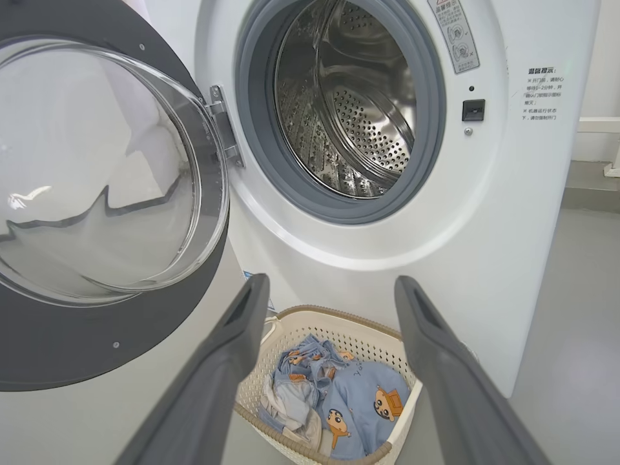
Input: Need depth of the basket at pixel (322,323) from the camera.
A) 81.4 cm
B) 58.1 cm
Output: B)
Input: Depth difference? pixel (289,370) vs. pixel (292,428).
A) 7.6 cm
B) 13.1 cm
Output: A)
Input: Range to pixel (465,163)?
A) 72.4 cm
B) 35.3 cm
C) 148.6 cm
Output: B)
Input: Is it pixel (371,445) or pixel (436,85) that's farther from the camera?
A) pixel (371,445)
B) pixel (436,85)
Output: A)
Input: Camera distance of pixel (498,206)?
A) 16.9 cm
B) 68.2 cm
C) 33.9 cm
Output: C)
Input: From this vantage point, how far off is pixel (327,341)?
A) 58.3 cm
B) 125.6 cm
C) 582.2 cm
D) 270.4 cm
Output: A)
